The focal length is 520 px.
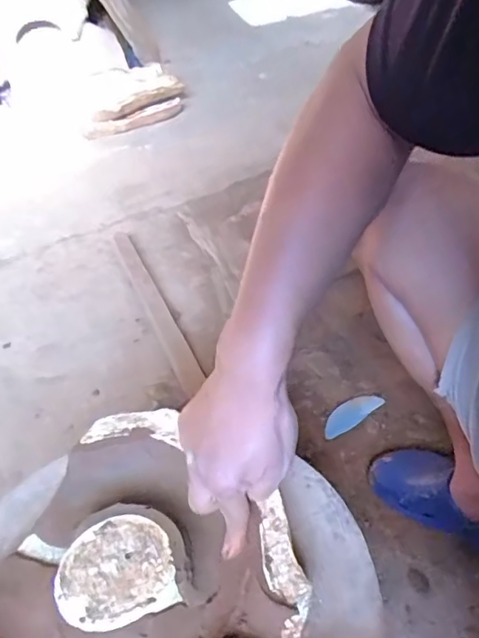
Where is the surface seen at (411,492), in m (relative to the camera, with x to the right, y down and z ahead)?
(0.248, 0.250, 0.710)

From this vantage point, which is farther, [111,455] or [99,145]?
[99,145]

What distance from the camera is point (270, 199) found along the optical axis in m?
0.400

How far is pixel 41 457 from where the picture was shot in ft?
3.139

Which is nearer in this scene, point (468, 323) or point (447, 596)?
point (468, 323)

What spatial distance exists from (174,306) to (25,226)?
0.582 m

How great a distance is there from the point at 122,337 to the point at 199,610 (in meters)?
0.768

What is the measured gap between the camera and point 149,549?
429 mm

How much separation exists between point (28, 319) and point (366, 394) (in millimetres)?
832

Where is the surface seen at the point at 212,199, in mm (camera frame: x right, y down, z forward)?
(-70, -330, 1466)

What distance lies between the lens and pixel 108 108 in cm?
175.1

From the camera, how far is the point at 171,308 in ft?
3.870

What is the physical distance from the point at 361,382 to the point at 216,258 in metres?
0.542

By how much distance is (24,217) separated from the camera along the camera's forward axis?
1.490 m

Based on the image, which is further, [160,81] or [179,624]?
[160,81]

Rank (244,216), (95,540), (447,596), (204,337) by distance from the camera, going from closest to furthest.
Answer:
1. (95,540)
2. (447,596)
3. (204,337)
4. (244,216)

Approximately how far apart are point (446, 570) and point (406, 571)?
0.057 m

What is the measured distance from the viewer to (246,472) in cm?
39.7

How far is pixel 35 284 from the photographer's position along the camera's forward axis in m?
1.323

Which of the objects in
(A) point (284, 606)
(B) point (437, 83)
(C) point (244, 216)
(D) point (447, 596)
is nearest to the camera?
(B) point (437, 83)

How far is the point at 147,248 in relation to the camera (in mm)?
1342

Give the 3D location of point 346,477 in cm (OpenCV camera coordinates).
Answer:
(17.5, 26.0, 81.7)

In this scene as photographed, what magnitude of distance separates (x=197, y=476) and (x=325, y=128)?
0.952 ft
